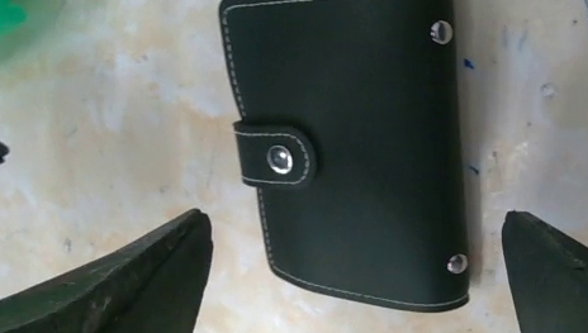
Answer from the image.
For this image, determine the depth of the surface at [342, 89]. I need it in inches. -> ~6.6 inches
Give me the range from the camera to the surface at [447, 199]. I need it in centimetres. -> ~16.5 centimetres
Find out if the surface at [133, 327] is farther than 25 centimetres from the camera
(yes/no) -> No
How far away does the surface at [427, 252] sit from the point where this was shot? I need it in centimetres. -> ~16.9 centimetres
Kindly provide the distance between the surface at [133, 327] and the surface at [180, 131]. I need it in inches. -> ~5.7 inches
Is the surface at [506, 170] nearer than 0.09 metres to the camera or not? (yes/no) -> No
